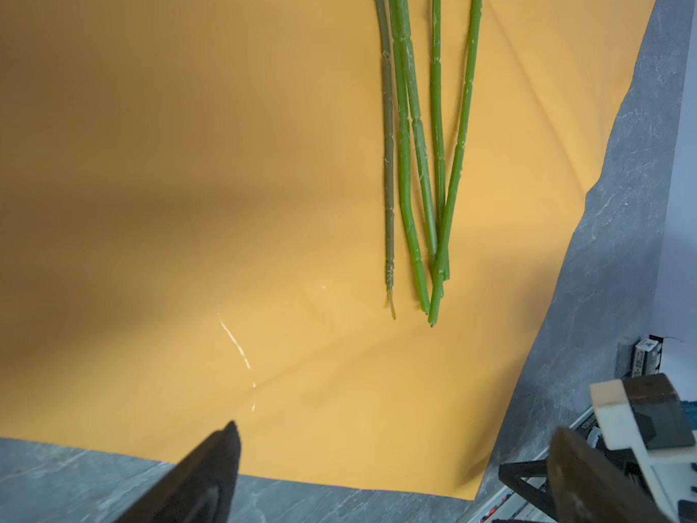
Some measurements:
<question>The point at 204,9 — depth? Roughly is fine. Don't use digits.</question>
<answer>one hundred thirty-one millimetres</answer>
<question>The point at 471,13 — depth? Roughly is fine. Don't use digits.</question>
<answer>two hundred one millimetres</answer>
<question>The point at 565,514 — depth? Roughly is fine. Don't use digits.</question>
<answer>eighty-two millimetres</answer>
<question>The point at 88,279 — depth? Roughly is fine. Don't use digits.</question>
<answer>one hundred twenty-seven millimetres</answer>
<question>The point at 28,94 — depth? Roughly is fine. Don't use digits.</question>
<answer>one hundred thirteen millimetres</answer>
<question>The point at 560,249 — depth? Roughly is fine. Don't use digits.</question>
<answer>three hundred six millimetres</answer>
<question>How far off is the point at 470,117 from whoever took this picture? Roughly is fine. Don't use digits.</question>
<answer>two hundred sixteen millimetres</answer>
<question>distance the point at 88,279 and the point at 470,117
Roughly is fine. Don't use digits.</question>
<answer>two hundred eleven millimetres</answer>
